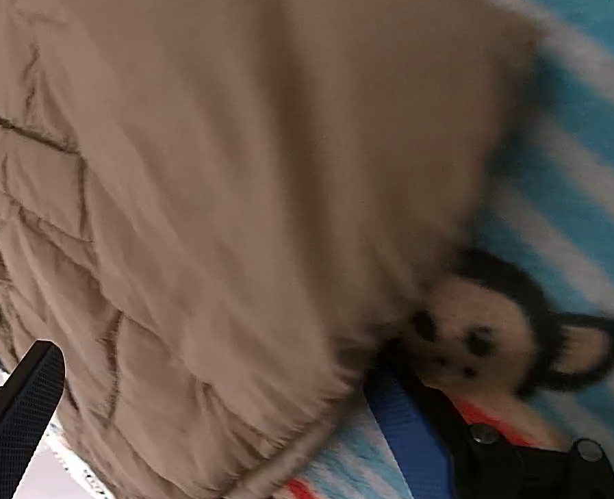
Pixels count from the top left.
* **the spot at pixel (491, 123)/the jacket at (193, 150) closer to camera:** the spot at pixel (491, 123)
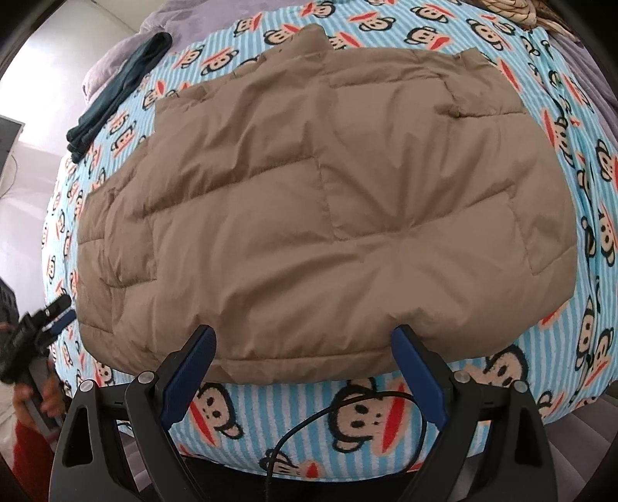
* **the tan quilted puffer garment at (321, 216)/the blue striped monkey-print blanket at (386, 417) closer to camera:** the tan quilted puffer garment
